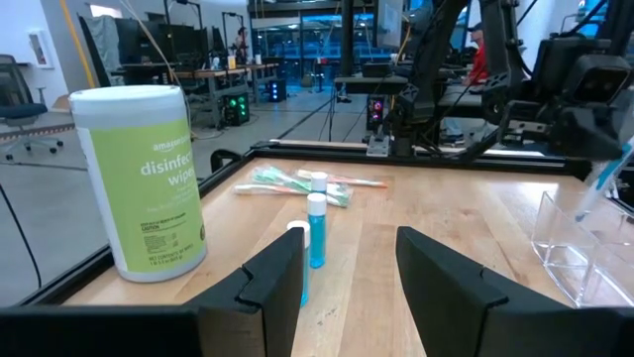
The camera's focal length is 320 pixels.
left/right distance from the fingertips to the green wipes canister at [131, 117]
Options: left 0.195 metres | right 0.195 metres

left 0.195 metres

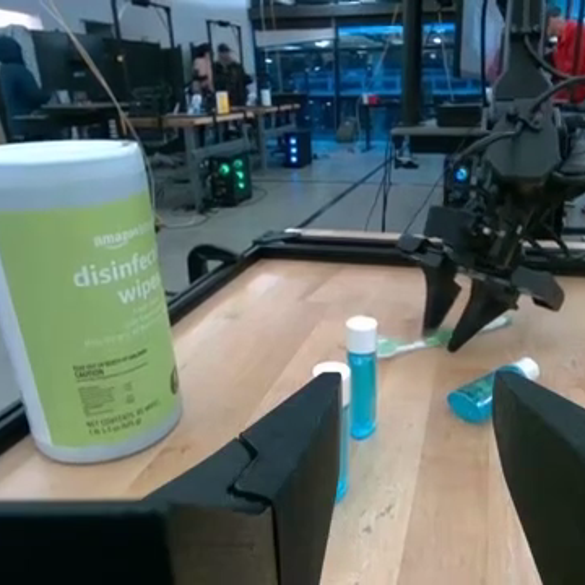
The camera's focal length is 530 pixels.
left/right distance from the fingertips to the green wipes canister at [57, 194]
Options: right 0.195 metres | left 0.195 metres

left 0.195 metres

